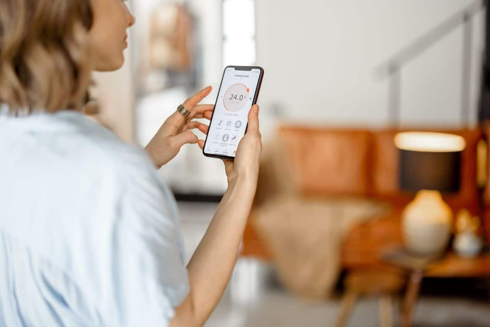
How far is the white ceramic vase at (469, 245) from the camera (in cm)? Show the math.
Edge pixels: (452, 245), (482, 245)
True size ≈ 13.4 cm
Apparent size = 482 − 452 = 30 px
Focal length ≈ 590 px
Distance from the camera = focal length × true size / apparent size = 590 × 13.4 / 30 = 263.5 cm
